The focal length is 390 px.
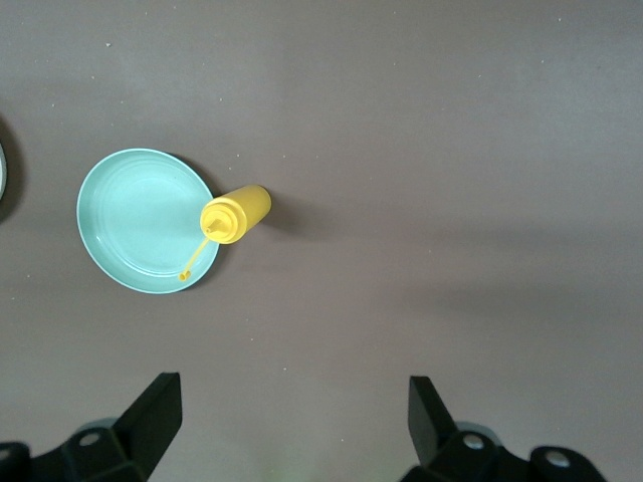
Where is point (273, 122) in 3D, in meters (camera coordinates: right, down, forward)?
(-0.064, -0.154, 0.496)

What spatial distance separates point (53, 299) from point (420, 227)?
555mm

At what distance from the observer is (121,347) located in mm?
599

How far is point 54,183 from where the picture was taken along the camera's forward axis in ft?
1.769

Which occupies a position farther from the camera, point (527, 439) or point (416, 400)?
point (527, 439)

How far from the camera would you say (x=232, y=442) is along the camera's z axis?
2.066 ft

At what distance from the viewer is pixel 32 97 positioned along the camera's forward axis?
1.677 feet

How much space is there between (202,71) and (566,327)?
596mm

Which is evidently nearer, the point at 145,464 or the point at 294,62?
the point at 145,464

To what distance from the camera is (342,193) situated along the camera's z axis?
20.11 inches

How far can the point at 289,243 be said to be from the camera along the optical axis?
0.535m

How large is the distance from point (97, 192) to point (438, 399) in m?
0.537

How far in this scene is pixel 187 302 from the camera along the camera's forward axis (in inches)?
22.47

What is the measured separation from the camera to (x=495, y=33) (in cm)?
45.2

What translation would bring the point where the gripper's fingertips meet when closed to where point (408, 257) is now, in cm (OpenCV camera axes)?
(12.5, -4.0, 36.2)

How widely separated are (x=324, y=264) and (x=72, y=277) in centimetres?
37.7

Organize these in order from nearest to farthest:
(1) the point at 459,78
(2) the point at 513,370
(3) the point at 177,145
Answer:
(1) the point at 459,78, (3) the point at 177,145, (2) the point at 513,370

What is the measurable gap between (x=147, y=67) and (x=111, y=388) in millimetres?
488

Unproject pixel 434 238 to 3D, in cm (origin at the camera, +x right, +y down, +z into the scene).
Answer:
(14.7, -0.6, 51.7)

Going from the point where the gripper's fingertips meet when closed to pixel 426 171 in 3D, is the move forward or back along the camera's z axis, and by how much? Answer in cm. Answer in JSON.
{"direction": "forward", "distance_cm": 33.2}

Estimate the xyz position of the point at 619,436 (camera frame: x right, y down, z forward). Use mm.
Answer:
(439, 288, 574)

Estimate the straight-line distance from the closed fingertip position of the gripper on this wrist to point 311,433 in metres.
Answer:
0.511

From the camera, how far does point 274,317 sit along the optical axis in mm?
566

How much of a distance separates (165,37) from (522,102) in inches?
17.62

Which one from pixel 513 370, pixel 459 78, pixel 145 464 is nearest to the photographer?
pixel 145 464

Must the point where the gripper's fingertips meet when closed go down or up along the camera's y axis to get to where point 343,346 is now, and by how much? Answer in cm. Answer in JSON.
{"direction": "down", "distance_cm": 9.3}

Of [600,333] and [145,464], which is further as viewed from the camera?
[600,333]
